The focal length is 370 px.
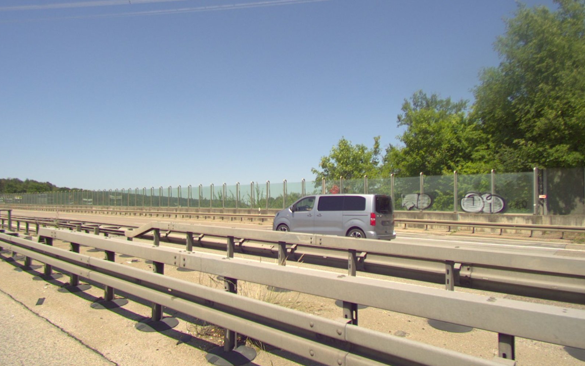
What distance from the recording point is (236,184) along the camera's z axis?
35178 millimetres

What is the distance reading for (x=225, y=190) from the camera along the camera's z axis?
120 ft

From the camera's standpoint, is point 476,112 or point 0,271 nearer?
point 0,271

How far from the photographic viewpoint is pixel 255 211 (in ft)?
109

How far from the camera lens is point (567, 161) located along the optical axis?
22.7 metres

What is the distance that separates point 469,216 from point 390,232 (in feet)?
7.70

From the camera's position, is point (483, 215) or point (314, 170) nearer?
point (483, 215)

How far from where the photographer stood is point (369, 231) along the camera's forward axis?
12236mm

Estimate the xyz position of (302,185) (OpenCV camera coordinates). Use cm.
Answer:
(79, 26, 3014)

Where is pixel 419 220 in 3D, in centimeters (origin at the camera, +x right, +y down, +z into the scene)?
(382, 111, 1124)

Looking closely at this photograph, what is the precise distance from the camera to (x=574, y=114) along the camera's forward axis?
2027 cm

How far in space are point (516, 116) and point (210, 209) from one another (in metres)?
27.3

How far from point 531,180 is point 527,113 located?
3.71 meters

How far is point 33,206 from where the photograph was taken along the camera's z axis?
75.5 m

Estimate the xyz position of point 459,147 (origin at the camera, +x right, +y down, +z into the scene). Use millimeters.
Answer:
(11683, -2426, 26395)

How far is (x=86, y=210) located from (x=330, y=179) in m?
44.8

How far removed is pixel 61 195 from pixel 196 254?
6819 cm

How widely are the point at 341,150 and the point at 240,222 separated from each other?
36.4 feet

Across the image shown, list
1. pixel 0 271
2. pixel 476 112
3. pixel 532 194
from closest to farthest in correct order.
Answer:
pixel 0 271 → pixel 532 194 → pixel 476 112

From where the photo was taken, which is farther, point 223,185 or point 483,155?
point 223,185

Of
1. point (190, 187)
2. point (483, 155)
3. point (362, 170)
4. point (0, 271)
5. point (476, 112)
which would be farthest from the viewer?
point (190, 187)

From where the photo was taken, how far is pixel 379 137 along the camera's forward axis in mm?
33639

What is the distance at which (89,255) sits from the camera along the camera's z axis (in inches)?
371
